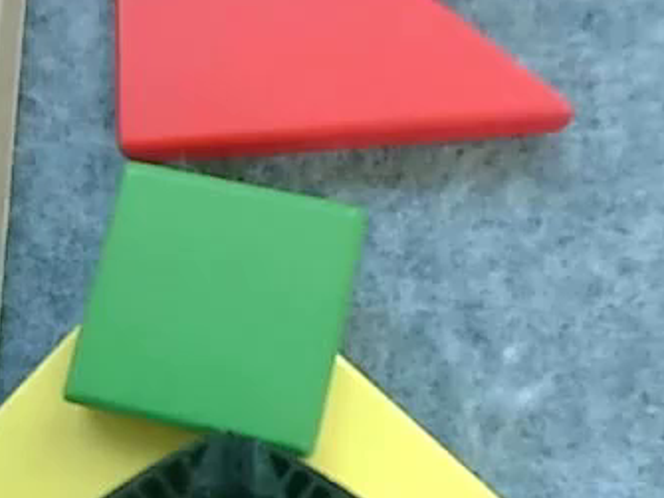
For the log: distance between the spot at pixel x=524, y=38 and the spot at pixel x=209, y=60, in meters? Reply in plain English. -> The segment joining the spot at pixel x=524, y=38 and the spot at pixel x=209, y=60 has a length of 0.050 m.
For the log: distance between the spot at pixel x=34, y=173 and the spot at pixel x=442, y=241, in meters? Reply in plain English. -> The segment joining the spot at pixel x=34, y=173 and the spot at pixel x=442, y=241 has a length of 0.066 m.
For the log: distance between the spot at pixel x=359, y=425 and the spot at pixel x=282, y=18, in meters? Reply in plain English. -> The segment joining the spot at pixel x=359, y=425 and the spot at pixel x=282, y=18 has a length of 0.066 m.
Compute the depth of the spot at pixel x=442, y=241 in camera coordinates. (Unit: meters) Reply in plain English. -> The spot at pixel x=442, y=241 has a depth from the camera of 0.138 m.
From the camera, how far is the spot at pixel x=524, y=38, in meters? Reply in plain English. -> The spot at pixel x=524, y=38 appears at a camera distance of 0.144 m.
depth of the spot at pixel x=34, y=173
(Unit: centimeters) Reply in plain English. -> The estimated depth of the spot at pixel x=34, y=173 from the camera is 14.4 cm.
